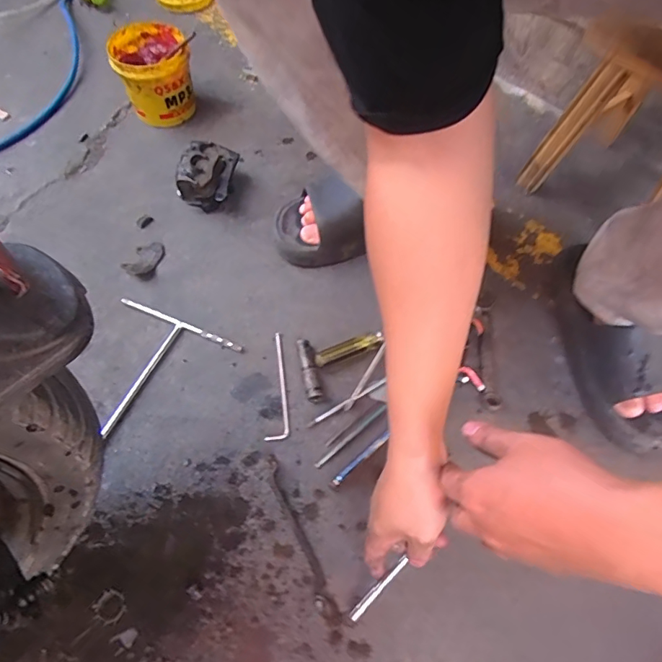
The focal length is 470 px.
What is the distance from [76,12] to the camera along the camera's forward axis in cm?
94.5

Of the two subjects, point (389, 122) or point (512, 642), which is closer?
point (389, 122)

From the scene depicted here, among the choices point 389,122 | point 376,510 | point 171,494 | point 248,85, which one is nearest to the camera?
point 389,122

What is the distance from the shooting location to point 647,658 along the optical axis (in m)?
0.442

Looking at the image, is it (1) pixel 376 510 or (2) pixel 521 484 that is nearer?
(2) pixel 521 484

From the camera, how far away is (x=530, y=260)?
685 millimetres

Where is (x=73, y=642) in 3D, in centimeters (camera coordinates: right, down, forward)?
(-24.1, 29.2, 44.3)

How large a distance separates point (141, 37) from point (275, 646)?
888mm

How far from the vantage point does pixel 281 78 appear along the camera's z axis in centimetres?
42.7

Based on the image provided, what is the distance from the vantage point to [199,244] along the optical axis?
0.682 m

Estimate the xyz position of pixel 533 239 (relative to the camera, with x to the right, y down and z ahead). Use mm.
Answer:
(300, -136, 698)

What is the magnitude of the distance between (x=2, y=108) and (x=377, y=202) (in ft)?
2.681

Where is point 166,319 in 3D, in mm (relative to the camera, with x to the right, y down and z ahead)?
(-212, -15, 609)

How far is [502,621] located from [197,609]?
0.297m

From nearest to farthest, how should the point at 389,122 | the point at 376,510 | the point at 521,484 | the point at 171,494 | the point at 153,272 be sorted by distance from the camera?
the point at 521,484 < the point at 389,122 < the point at 376,510 < the point at 171,494 < the point at 153,272

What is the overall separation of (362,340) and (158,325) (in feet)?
0.870

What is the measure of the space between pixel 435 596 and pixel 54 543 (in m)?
0.356

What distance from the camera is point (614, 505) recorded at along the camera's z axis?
0.234 metres

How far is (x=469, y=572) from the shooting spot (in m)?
0.482

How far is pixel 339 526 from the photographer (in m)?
0.498

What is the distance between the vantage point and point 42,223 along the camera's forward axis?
2.287 ft

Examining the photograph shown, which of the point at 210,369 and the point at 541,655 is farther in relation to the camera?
the point at 210,369

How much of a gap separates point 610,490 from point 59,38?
1.146m
